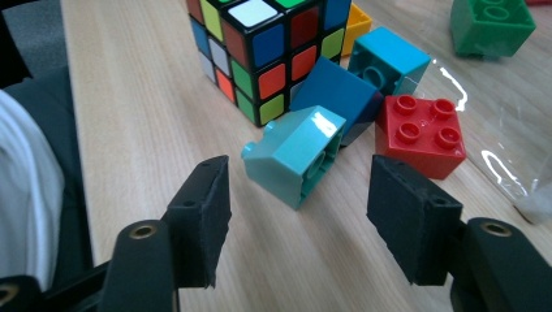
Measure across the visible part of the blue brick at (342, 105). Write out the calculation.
Actual span ≈ 3.7 cm
Endpoints: (306, 79), (368, 124)
Apparent span = √((368 − 306)² + (124 − 79)²) = 77 px
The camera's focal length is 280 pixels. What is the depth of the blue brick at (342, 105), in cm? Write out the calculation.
Depth = focal length × actual span ÷ apparent span = 280 × 3.7 ÷ 77 = 13.5 cm
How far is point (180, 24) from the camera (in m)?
0.201
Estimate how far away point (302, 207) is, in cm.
12.5
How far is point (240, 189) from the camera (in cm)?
13.0
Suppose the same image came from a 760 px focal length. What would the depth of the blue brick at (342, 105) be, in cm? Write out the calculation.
Depth = focal length × actual span ÷ apparent span = 760 × 3.7 ÷ 77 = 36.5 cm
